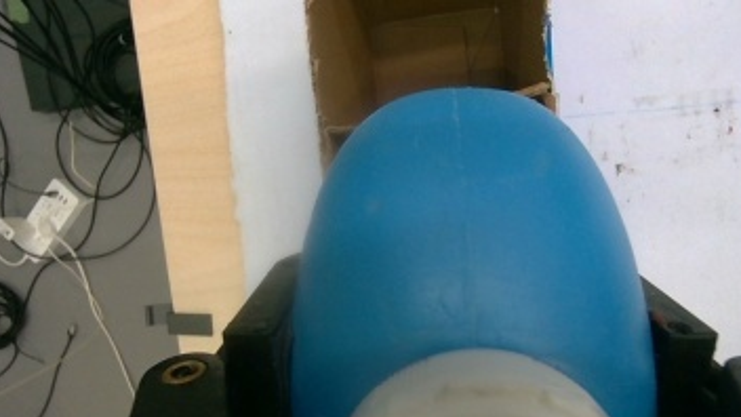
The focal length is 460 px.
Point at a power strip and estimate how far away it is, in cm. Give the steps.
Pixel: (34, 222)
Endpoints: (34, 205), (61, 243)
Apparent span = sqrt((61 - 34)^2 + (243 - 205)^2) = 47 px
Physical span ≈ 11.4 cm
Distance from the camera = focal length * physical span / apparent span = 460 * 11.4 / 47 = 111.6 cm
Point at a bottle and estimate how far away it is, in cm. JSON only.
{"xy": [466, 264], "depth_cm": 7.2}
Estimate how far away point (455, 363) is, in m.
0.063
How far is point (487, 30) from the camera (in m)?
0.334
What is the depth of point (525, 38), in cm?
23.3
